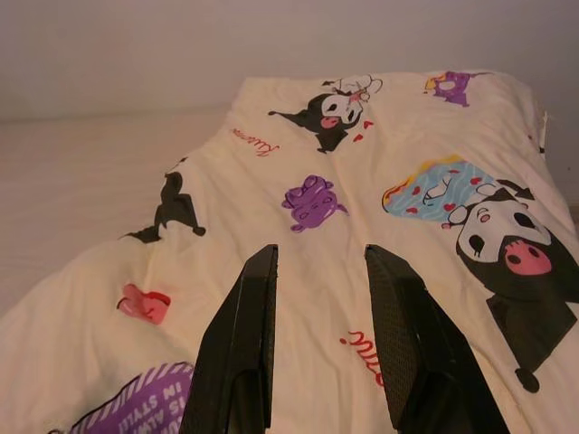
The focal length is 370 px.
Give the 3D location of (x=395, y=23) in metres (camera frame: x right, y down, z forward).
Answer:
(0.227, -0.403, 0.784)

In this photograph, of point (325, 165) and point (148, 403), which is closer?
point (148, 403)

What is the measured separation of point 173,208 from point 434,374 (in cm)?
51.4

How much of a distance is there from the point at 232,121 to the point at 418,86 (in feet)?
1.280

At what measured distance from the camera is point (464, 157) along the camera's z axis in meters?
0.511

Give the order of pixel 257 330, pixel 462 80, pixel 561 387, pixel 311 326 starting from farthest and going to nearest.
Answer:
1. pixel 462 80
2. pixel 311 326
3. pixel 561 387
4. pixel 257 330

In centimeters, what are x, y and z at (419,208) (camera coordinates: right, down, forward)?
(16.3, -0.6, 46.3)

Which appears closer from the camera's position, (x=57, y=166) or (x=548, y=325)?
(x=548, y=325)

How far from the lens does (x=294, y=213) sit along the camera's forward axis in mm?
527

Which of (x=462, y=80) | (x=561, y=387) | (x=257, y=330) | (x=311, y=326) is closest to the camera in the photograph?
(x=257, y=330)

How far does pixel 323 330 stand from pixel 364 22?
0.691m

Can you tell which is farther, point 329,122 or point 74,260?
point 329,122

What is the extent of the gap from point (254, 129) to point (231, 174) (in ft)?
0.549

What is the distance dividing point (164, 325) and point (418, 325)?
36.7 cm

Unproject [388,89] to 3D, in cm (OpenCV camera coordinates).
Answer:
(20.2, -25.2, 74.8)

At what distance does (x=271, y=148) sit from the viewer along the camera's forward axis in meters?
0.690

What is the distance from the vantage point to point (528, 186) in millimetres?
449

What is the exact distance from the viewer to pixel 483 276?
1.201 feet

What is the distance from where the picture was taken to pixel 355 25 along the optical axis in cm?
79.8

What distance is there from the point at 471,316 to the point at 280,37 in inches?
28.80

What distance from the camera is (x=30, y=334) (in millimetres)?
387

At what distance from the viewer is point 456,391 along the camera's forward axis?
0.209 ft

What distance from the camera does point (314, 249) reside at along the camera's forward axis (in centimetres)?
45.9
